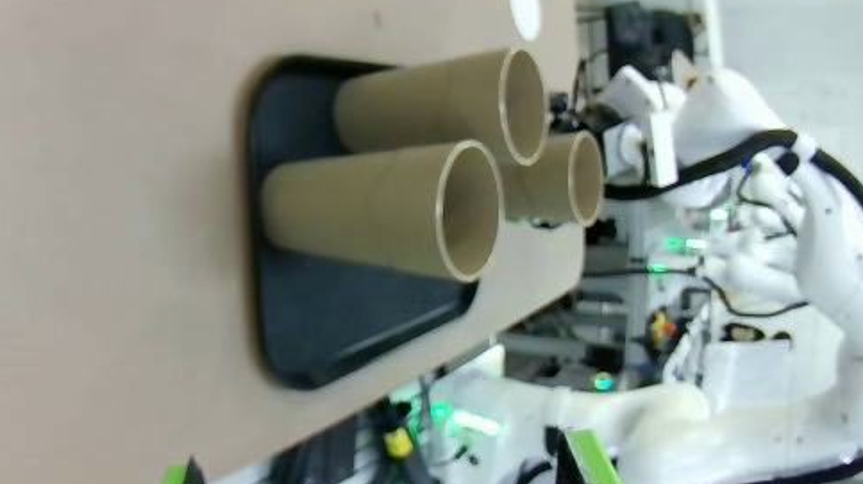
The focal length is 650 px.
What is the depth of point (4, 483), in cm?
31.9
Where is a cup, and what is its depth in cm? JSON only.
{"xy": [417, 209], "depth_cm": 37.1}
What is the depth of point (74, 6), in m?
0.350
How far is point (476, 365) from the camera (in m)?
1.056
